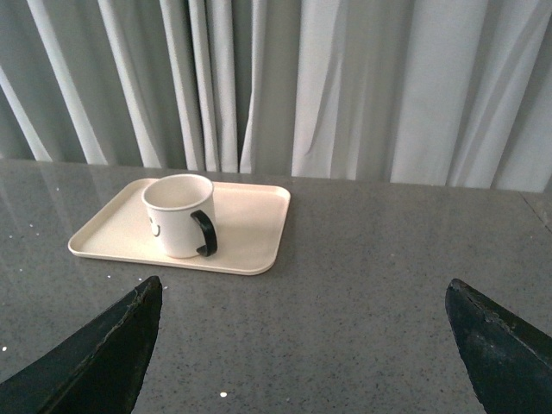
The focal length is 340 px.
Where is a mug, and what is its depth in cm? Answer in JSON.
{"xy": [179, 215], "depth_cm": 42.3}
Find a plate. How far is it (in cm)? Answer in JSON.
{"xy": [251, 226], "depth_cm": 53.8}
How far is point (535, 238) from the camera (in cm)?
50.5
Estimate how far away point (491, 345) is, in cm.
8.1
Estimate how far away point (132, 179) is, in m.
0.685
